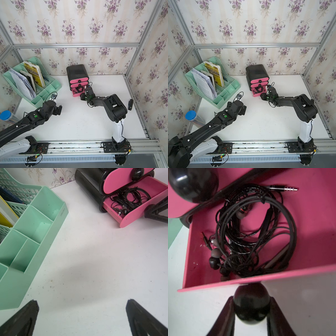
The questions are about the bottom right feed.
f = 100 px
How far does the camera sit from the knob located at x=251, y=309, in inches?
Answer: Approx. 3.0 inches.
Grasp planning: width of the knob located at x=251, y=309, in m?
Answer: Approx. 0.029 metres.
